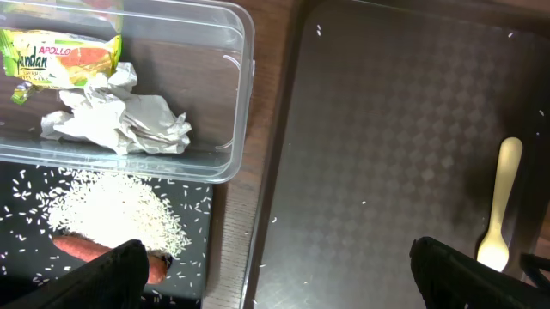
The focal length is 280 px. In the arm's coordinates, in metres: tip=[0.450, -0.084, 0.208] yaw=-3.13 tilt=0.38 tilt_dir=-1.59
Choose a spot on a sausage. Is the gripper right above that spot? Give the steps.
Sausage: pixel (75, 245)
Spot straight below the gripper: (273, 170)
Error right in the image ≈ -0.222 m
Error up in the image ≈ -0.087 m
Image right, in the arm's axes = (cos(yaw), sin(yaw)) = (cos(-3.13), sin(-3.13)) = (-1.000, -0.012)
Image up, in the arm's axes = (-sin(yaw), cos(yaw)) = (0.012, -1.000)
Move = error right × image right + error up × image up = -0.222 × (-1.000, -0.012) + (-0.087) × (0.012, -1.000) = (0.221, 0.090) m
New position = tip + move = (0.450, -0.084) + (0.221, 0.090) = (0.671, 0.006) m
Length of the move = √(0.221² + 0.090²) = 0.239 m
Lined up (within 0.02 m)? 0.239 ≥ 0.02, so no
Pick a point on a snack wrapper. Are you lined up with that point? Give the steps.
Snack wrapper: pixel (54, 59)
Spot straight below the gripper: (273, 170)
Error right in the image ≈ -0.222 m
Error up in the image ≈ 0.113 m
Image right, in the arm's axes = (cos(yaw), sin(yaw)) = (cos(-3.13), sin(-3.13)) = (-1.000, -0.012)
Image up, in the arm's axes = (-sin(yaw), cos(yaw)) = (0.012, -1.000)
Move = error right × image right + error up × image up = -0.222 × (-1.000, -0.012) + 0.113 × (0.012, -1.000) = (0.223, -0.110) m
New position = tip + move = (0.450, -0.084) + (0.223, -0.110) = (0.673, -0.194) m
Length of the move = √(0.223² + (-0.110)²) = 0.249 m
Lined up (within 0.02 m)? 0.249 ≥ 0.02, so no
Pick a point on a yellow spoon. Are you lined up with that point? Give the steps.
Yellow spoon: pixel (491, 253)
Spot straight below the gripper: (273, 170)
Error right in the image ≈ 0.243 m
Error up in the image ≈ -0.088 m
Image right, in the arm's axes = (cos(yaw), sin(yaw)) = (cos(-3.13), sin(-3.13)) = (-1.000, -0.012)
Image up, in the arm's axes = (-sin(yaw), cos(yaw)) = (0.012, -1.000)
Move = error right × image right + error up × image up = 0.243 × (-1.000, -0.012) + (-0.088) × (0.012, -1.000) = (-0.244, 0.085) m
New position = tip + move = (0.450, -0.084) + (-0.244, 0.085) = (0.206, 0.001) m
Length of the move = √((-0.244)² + 0.085²) = 0.258 m
Lined up (within 0.02 m)? 0.258 ≥ 0.02, so no
